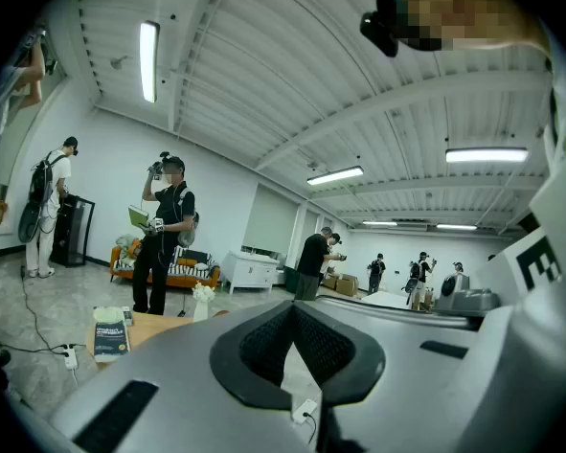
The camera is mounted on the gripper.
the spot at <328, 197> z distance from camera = 142 in
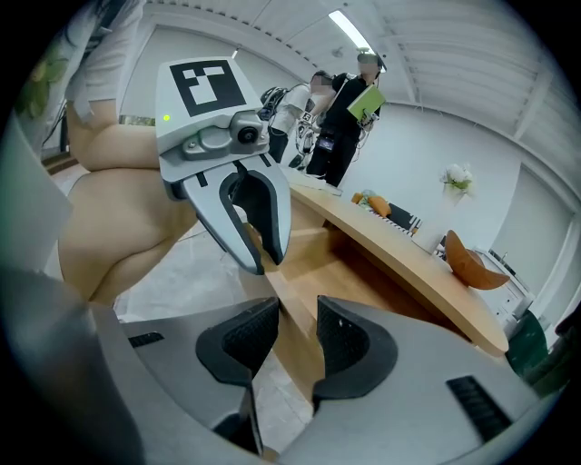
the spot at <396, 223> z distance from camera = 75 in
